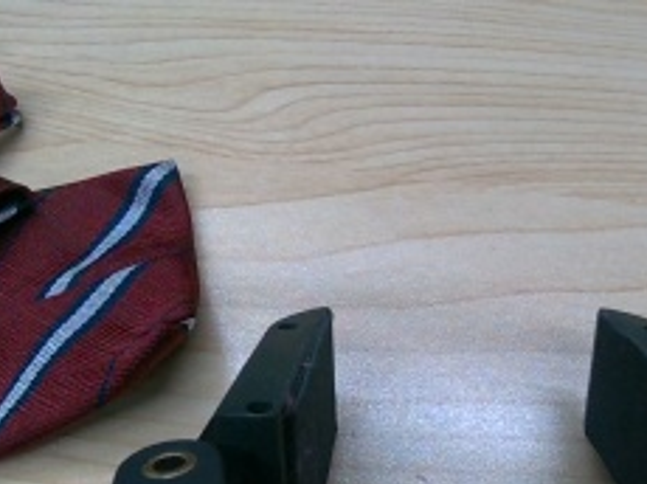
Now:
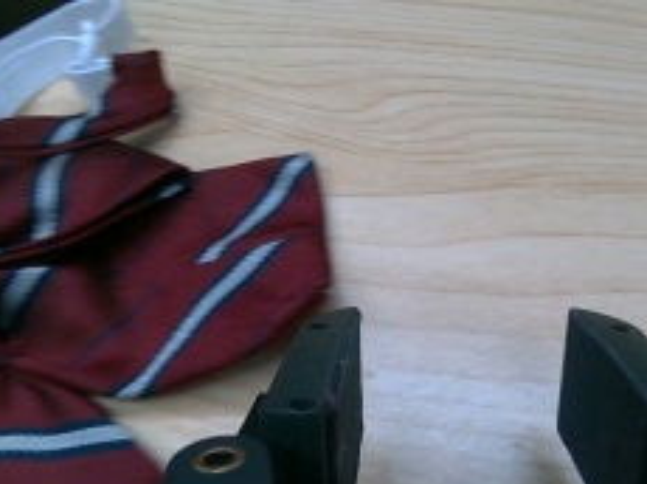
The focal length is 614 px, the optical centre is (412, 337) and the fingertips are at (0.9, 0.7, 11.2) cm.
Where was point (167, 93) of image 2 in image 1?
[7, 99]
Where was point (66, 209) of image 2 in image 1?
out of view
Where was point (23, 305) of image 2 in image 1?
out of view
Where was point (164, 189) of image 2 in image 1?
out of view
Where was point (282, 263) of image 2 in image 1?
[142, 290]
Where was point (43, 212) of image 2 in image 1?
out of view
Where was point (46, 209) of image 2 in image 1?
out of view
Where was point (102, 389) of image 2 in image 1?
out of view
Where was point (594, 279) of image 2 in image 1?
[496, 281]
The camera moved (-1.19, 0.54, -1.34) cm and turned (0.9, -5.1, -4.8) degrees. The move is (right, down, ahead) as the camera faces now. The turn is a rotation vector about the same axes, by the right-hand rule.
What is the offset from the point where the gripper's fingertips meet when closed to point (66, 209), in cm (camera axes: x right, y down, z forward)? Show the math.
In image 1: out of view, so can't triangulate
Depth by eye ≈ 13.5 cm
Right of the camera = (x - centre x) · depth / focal length = (66 - 412) · 13.5 / 614 = -7.6 cm
Down from the camera = (y - centre y) · depth / focal length = (209 - 337) · 13.5 / 614 = -2.8 cm
From the fingertips = (right, down, depth) - fingertips = (-7.6, -2.8, 13.5) - (0.9, 0.7, 11.2) = (-8.5, -3.5, 2.3) cm
Between the fingers? no
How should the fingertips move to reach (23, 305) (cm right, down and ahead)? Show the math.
In image 1: out of view, so can't triangulate
Depth by eye ≈ 12.7 cm
Right of the camera = (x - centre x) · depth / focal length = (23 - 412) · 12.7 / 614 = -8.0 cm
Down from the camera = (y - centre y) · depth / focal length = (305 - 337) · 12.7 / 614 = -0.7 cm
From the fingertips = (right, down, depth) - fingertips = (-8.0, -0.7, 12.7) - (0.9, 0.7, 11.2) = (-8.9, -1.4, 1.5) cm
Between the fingers? no
